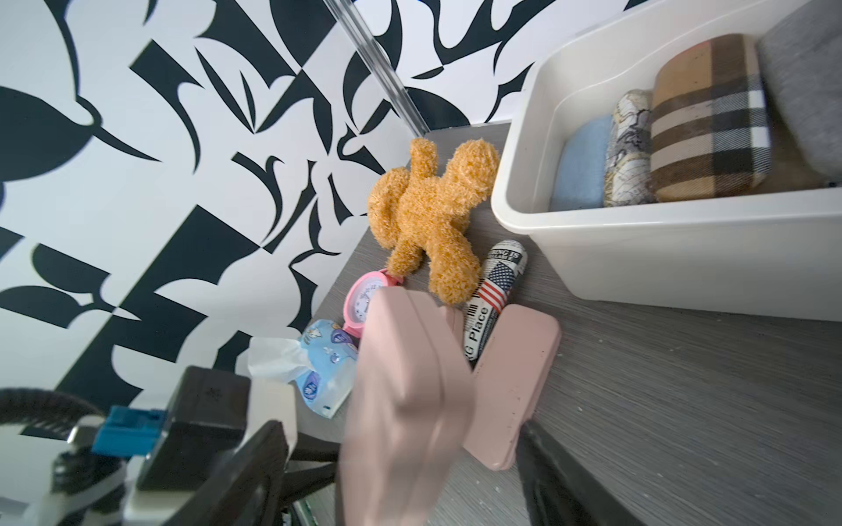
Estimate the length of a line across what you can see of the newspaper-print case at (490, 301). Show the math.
Physical span ≈ 4.2 cm
Edge pixels: (474, 293), (504, 308)
Span in pixels = √((504 - 474)² + (308 - 293)²) = 34 px
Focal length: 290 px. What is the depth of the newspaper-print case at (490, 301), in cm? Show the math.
Distance from the camera = focal length × physical span / span in pixels = 290 × 4.2 / 34 = 35.8 cm
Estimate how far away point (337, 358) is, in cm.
46.7
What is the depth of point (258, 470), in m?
0.075
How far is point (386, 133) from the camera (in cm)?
74.6
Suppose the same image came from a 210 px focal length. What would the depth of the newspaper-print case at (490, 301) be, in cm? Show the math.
Distance from the camera = focal length × physical span / span in pixels = 210 × 4.2 / 34 = 25.9 cm
